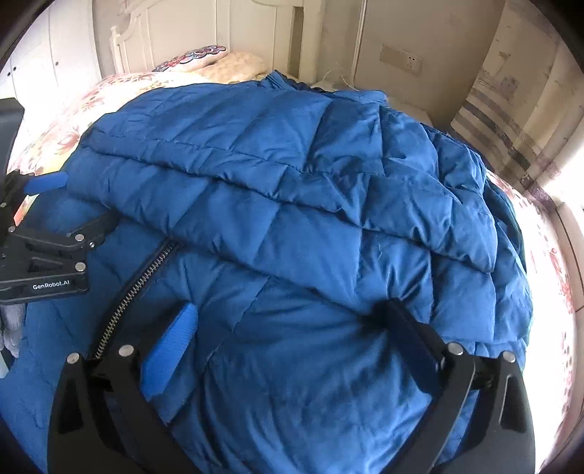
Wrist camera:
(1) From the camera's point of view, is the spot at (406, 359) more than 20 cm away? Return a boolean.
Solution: False
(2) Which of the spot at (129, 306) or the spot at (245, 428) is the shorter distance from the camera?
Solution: The spot at (245, 428).
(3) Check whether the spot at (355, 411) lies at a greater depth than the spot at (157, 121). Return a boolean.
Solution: False
